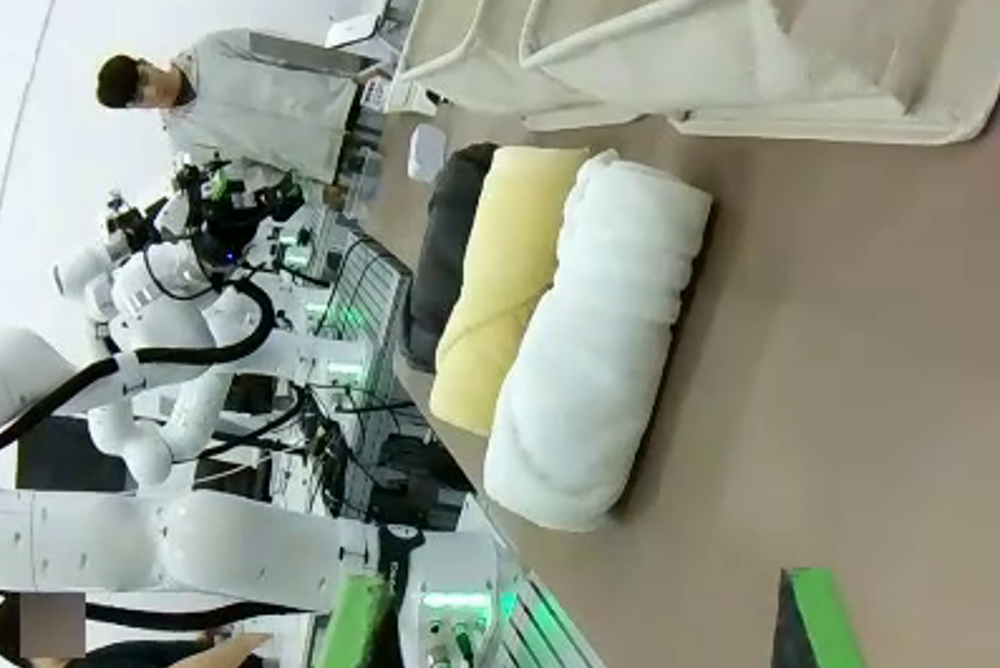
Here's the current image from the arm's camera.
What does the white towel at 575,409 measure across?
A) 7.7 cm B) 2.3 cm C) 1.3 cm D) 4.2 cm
A) 7.7 cm

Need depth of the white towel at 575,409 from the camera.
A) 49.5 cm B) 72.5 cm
A) 49.5 cm

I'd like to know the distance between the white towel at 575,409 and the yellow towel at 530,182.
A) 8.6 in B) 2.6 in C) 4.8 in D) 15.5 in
A) 8.6 in

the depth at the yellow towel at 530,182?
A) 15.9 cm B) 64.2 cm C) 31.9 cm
B) 64.2 cm

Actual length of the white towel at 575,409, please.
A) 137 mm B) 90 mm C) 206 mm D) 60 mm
C) 206 mm

